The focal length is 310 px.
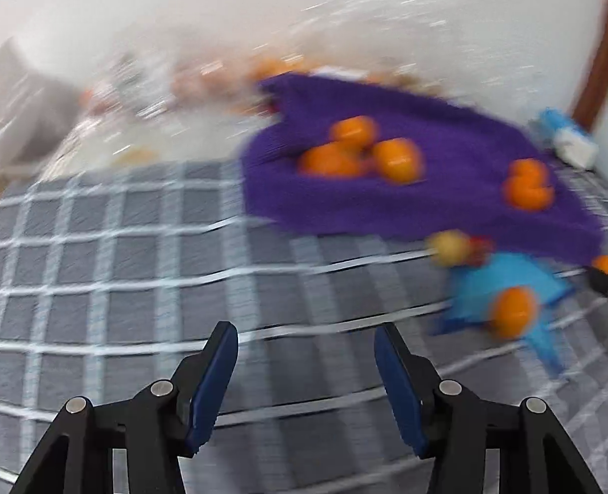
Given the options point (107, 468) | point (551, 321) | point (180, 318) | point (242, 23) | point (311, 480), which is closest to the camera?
point (107, 468)

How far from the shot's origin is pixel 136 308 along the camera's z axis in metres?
0.147

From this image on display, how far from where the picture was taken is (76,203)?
6.96 inches

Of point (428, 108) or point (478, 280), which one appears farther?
point (428, 108)

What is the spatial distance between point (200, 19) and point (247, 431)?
478 mm

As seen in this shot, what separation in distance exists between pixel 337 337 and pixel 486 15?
56.7 cm

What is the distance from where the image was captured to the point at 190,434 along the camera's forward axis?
59 mm

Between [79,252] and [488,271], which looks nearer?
[79,252]

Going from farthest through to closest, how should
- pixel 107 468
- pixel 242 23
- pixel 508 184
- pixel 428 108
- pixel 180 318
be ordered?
pixel 242 23 → pixel 428 108 → pixel 508 184 → pixel 180 318 → pixel 107 468

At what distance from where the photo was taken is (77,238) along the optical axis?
165 mm

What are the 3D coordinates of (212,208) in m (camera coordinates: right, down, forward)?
(-0.061, -0.025, 0.197)

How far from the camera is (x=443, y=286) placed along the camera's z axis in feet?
0.590

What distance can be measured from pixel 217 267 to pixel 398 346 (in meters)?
0.112

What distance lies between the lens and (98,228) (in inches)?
6.78

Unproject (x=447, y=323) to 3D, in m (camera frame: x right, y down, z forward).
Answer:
(0.084, 0.045, 0.163)

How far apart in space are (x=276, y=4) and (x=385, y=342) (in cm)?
44.9

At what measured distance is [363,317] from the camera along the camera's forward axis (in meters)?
0.162

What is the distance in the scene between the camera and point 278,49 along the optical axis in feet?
1.083

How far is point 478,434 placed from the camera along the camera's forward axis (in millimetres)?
53

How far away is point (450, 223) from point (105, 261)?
223mm

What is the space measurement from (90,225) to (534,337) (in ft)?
1.030

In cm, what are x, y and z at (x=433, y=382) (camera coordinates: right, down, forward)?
(3.6, 3.8, 7.5)

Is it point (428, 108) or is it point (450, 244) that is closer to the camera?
point (450, 244)
